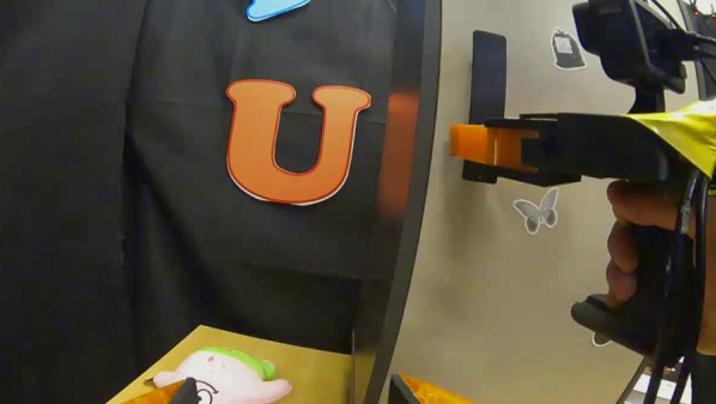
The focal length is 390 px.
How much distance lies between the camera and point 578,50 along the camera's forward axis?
0.309 metres

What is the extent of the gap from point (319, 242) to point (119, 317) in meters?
0.546

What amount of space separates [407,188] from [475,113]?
92mm

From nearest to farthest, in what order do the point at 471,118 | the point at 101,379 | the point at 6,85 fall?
the point at 471,118 → the point at 6,85 → the point at 101,379

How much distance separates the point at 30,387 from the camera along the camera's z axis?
535 mm

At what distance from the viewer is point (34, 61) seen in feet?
1.649

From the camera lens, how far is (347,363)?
28.71 inches

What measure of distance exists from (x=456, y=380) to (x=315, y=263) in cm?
51.1

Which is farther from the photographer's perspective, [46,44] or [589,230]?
[46,44]

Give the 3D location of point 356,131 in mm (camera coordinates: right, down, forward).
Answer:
(-1, -169, 796)

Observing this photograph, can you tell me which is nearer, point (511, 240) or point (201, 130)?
point (511, 240)

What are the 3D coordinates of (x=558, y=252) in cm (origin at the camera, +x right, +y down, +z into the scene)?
(19.3, 5.1, 32.8)

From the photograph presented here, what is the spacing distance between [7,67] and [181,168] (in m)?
0.473

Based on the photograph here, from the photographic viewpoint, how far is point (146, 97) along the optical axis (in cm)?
75.6

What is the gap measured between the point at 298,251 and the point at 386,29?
59.8 centimetres

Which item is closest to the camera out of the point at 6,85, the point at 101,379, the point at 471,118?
the point at 471,118

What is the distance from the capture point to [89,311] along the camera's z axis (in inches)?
27.23

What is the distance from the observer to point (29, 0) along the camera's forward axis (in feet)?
1.448

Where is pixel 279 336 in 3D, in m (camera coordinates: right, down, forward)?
(-0.178, 0.358, 0.836)

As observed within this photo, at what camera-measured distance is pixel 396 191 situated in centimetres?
37.5

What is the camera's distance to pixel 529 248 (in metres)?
0.327

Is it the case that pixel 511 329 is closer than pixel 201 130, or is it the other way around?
pixel 511 329

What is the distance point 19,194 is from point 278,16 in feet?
2.341
